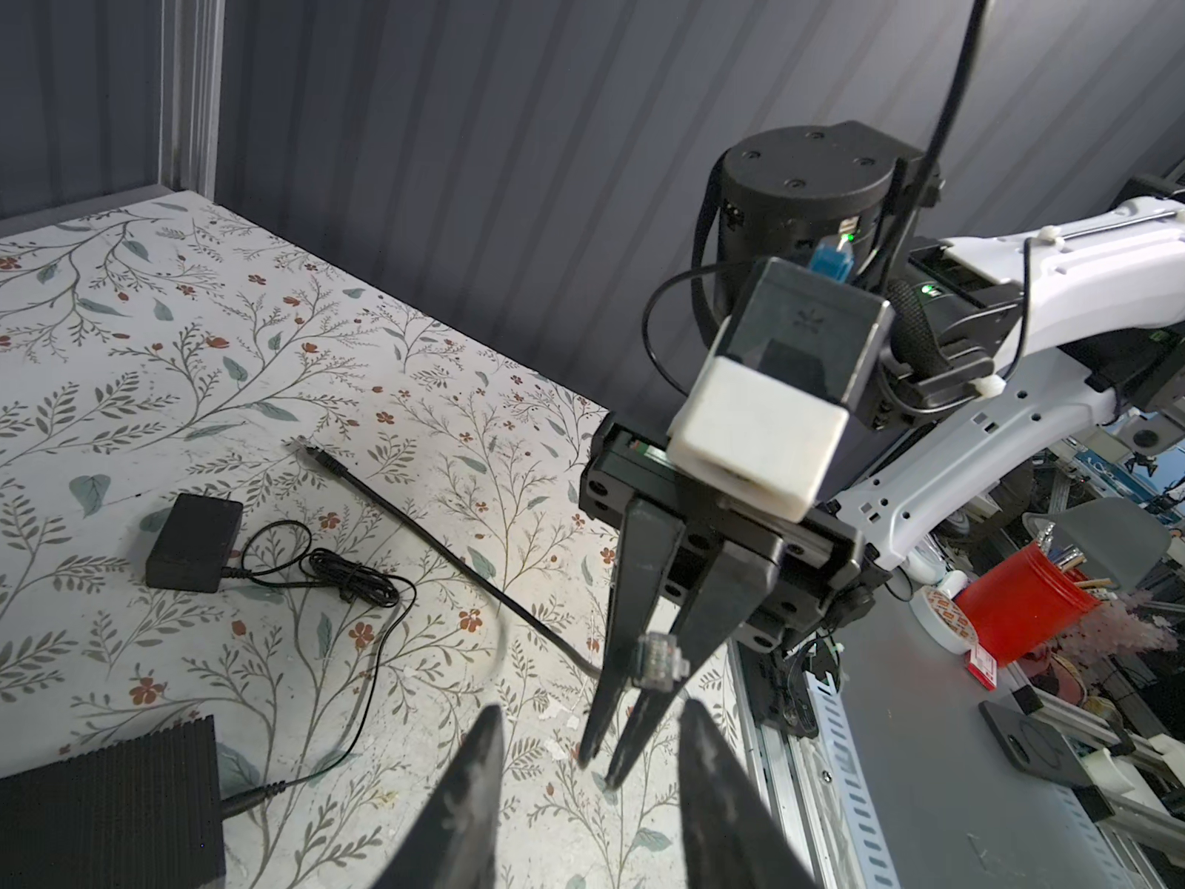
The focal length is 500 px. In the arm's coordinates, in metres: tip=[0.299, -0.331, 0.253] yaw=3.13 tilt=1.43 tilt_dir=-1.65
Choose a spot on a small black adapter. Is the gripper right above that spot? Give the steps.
Small black adapter: pixel (192, 547)
Spot straight below the gripper: below the image
Offset right in the image ≈ -0.159 m
Offset up in the image ≈ 0.160 m
Image right, in the arm's axes = (cos(yaw), sin(yaw)) = (cos(3.13), sin(3.13)) = (-1.000, 0.012)
Image up, in the arm's axes = (-sin(yaw), cos(yaw)) = (-0.012, -1.000)
Move = offset right × image right + offset up × image up = -0.159 × (-1.000, 0.012) + 0.160 × (-0.012, -1.000) = (0.157, -0.162) m
Goal = tip + move = (0.299, -0.331) + (0.157, -0.162) = (0.456, -0.493) m
Length of the move = √(0.157² + (-0.162)²) = 0.226 m
Lined up (within 0.02 m)? 0.226 ≥ 0.02, so no
